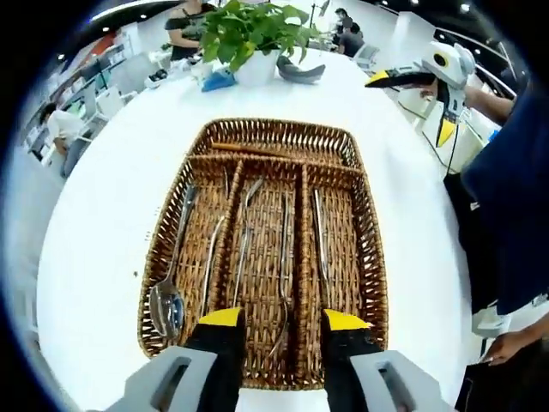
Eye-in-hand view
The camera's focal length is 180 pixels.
the spoon at pixel [168, 292] camera depth: 15.6cm
depth to point [165, 130]: 32.7cm
closer one (point [339, 192], point [209, 245]): Point [209, 245]
sensor-to-point [131, 269] distance: 18.9cm
